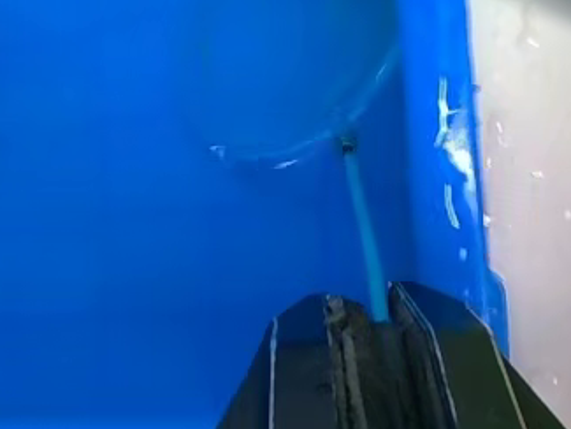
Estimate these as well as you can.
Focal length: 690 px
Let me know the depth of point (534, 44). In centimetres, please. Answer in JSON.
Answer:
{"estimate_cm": 17.7}
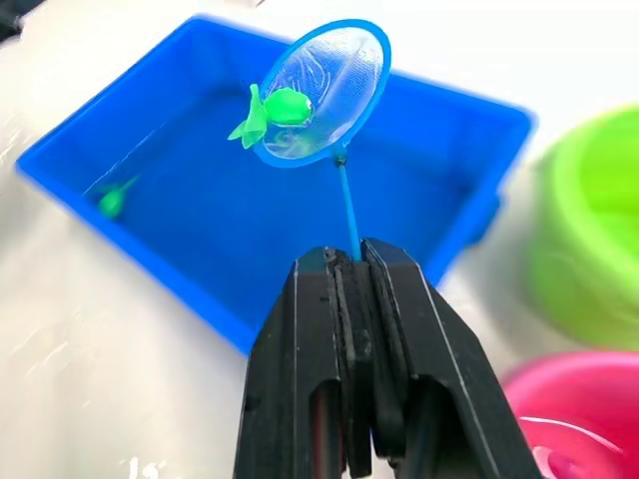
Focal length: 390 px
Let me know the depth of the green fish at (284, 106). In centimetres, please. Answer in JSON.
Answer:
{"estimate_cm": 19.5}
